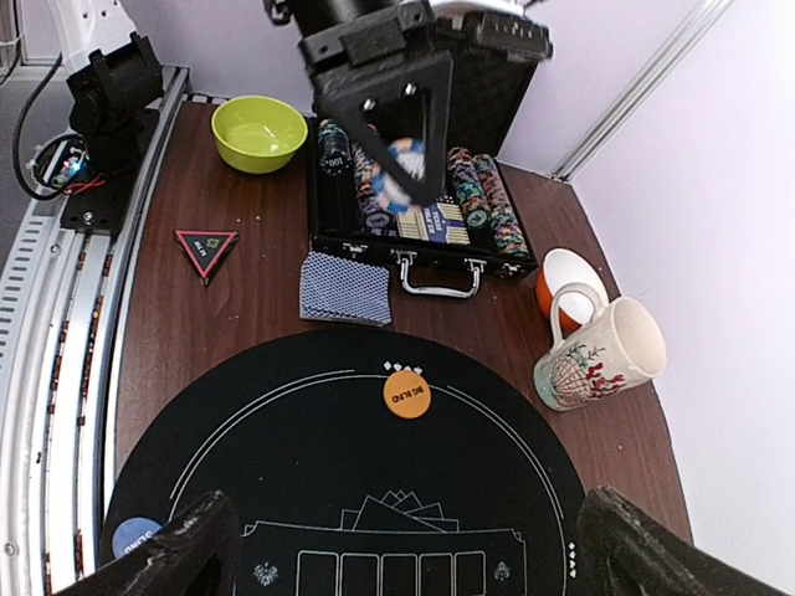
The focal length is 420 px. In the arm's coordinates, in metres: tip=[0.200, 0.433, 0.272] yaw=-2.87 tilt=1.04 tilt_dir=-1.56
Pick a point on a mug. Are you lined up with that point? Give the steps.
Mug: at (616, 353)
Going straight down, the gripper lands at: (277, 530)
Error right in the picture ~ 0.277 m
Error up in the picture ~ 0.148 m
Picture right, in the arm's axes = (cos(yaw), sin(yaw)) = (cos(-2.87), sin(-2.87)) = (-0.963, -0.268)
Picture up, in the arm's axes = (-sin(yaw), cos(yaw)) = (0.268, -0.963)
Move = error right * picture right + error up * picture up = 0.277 * (-0.963, -0.268) + 0.148 * (0.268, -0.963) = (-0.227, -0.217) m
Goal = tip + move = (0.200, 0.433) + (-0.227, -0.217) = (-0.027, 0.216) m
Distance to move = sqrt((-0.227)**2 + (-0.217)**2) = 0.314 m
Lined up (within 0.02 m)? 0.314 >= 0.02, so no
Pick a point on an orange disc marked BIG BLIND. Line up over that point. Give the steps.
Orange disc marked BIG BLIND: at (406, 391)
Going straight down, the gripper lands at: (277, 530)
Error right in the picture ~ 0.112 m
Error up in the picture ~ 0.137 m
Picture right, in the arm's axes = (cos(yaw), sin(yaw)) = (cos(-2.87), sin(-2.87)) = (-0.963, -0.268)
Picture up, in the arm's axes = (-sin(yaw), cos(yaw)) = (0.268, -0.963)
Move = error right * picture right + error up * picture up = 0.112 * (-0.963, -0.268) + 0.137 * (0.268, -0.963) = (-0.071, -0.162) m
Goal = tip + move = (0.200, 0.433) + (-0.071, -0.162) = (0.129, 0.271) m
Distance to move = sqrt((-0.071)**2 + (-0.162)**2) = 0.177 m
Already lined up (within 0.02 m)? 0.177 >= 0.02, so no
